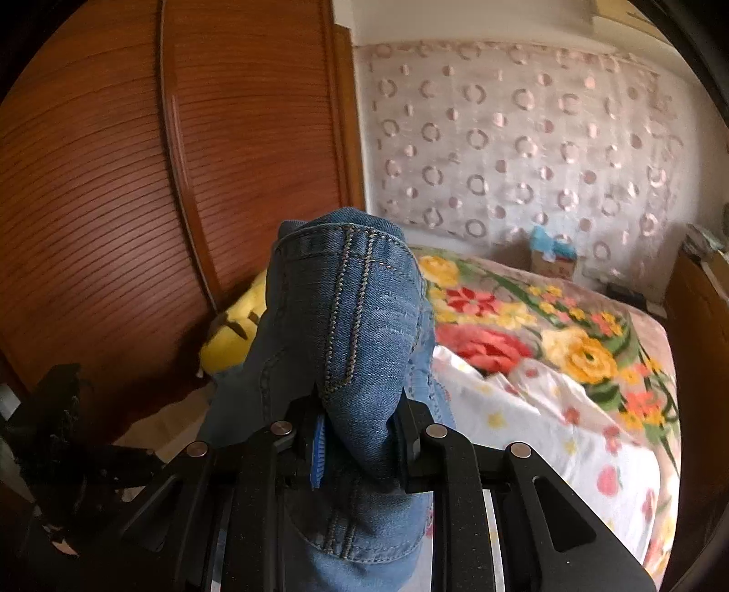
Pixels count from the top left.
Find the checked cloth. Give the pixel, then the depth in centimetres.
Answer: no checked cloth in view
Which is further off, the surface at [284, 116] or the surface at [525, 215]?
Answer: surface at [525, 215]
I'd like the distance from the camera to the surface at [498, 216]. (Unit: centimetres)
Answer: 165.8
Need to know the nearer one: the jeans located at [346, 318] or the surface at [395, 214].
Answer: jeans located at [346, 318]
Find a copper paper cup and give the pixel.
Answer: not in this picture
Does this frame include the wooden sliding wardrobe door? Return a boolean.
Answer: true
